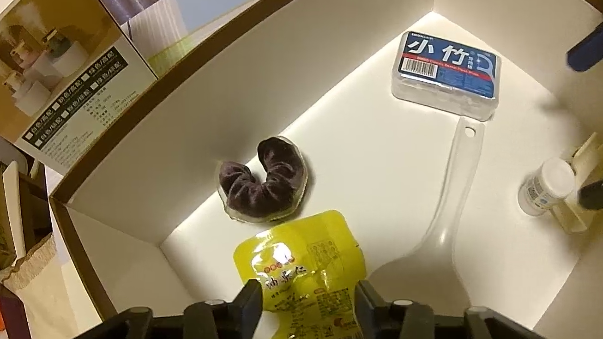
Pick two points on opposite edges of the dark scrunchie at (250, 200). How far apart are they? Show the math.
Physical size: about 5.7 cm
Edge pixels: (224, 200), (305, 164)
Size in the image = sqrt((305 - 224)^2 + (200 - 164)^2) = 89 px
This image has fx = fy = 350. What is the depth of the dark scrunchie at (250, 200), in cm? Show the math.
Depth = focal length * physical size / size in the image = 350 * 5.7 / 89 = 22.4 cm
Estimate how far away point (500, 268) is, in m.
0.21
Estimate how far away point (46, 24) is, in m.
0.16
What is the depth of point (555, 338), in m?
0.15
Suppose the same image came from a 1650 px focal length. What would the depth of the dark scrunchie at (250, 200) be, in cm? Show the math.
Depth = focal length * physical size / size in the image = 1650 * 5.7 / 89 = 105.7 cm
